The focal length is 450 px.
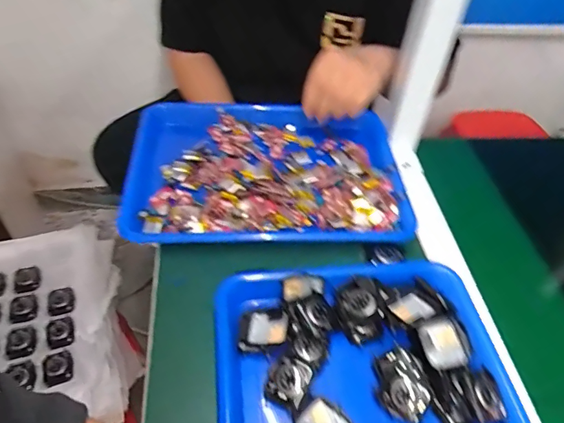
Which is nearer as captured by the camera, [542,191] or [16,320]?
[16,320]

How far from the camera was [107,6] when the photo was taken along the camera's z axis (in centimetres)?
113.3

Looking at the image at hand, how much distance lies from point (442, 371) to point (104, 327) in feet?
1.551

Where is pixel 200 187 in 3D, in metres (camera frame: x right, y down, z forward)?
(-0.098, -0.029, 0.544)

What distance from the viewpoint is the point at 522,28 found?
1161 millimetres

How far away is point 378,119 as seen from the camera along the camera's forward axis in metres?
0.607

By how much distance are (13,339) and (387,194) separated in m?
0.545

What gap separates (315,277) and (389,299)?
0.239 ft

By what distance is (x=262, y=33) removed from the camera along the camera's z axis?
85.7 centimetres

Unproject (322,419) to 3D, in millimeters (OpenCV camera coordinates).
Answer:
(34, 174, 379)

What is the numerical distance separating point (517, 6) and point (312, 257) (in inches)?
46.33

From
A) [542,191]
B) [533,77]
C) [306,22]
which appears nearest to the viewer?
[542,191]

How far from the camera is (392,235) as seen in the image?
502 mm

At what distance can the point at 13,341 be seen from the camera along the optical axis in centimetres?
62.9

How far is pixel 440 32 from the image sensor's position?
19.84 inches

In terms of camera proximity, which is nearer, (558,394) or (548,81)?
(558,394)

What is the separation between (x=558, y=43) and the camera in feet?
3.943

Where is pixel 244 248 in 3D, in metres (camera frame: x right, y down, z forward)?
(-0.042, 0.040, 0.499)

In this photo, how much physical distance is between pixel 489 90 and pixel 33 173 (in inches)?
53.64

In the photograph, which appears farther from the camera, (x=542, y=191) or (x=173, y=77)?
(x=173, y=77)

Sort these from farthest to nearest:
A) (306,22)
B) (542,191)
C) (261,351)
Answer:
(306,22) > (542,191) > (261,351)

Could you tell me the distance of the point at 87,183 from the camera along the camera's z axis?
4.542 feet

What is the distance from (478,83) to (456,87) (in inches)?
2.43
